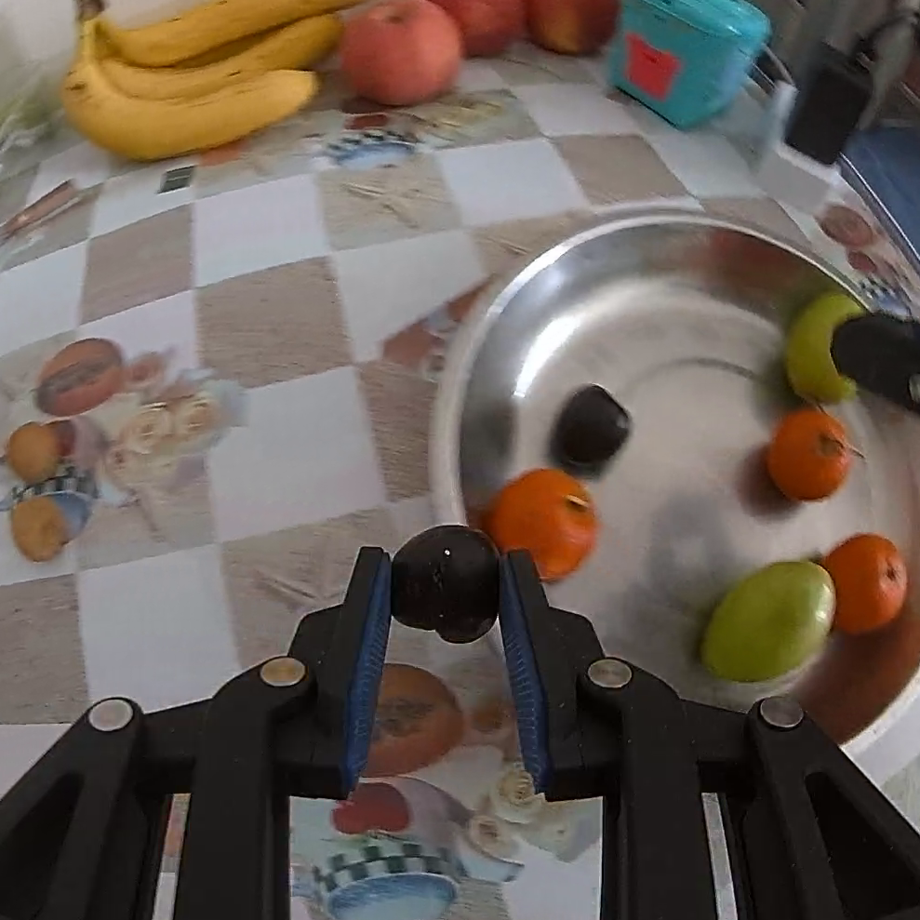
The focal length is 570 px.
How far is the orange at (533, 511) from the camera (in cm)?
18.5
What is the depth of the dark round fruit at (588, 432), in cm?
20.7
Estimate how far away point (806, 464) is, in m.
0.184
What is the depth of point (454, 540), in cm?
12.6
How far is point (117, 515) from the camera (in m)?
0.202
